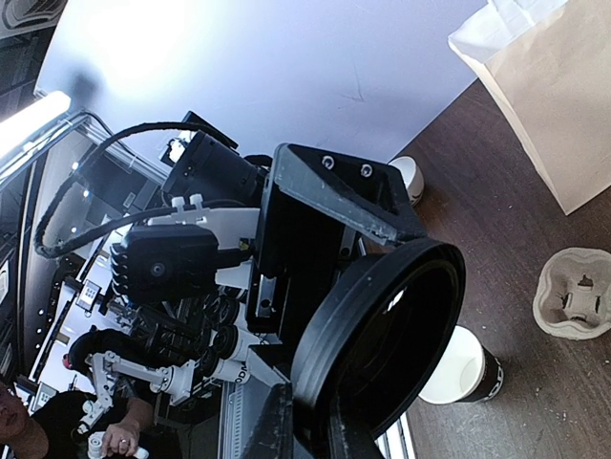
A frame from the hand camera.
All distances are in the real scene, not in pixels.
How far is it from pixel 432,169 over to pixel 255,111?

About 440mm

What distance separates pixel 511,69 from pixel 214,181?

About 277mm

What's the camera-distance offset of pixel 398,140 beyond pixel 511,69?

About 585mm

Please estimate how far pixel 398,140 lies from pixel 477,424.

About 694mm

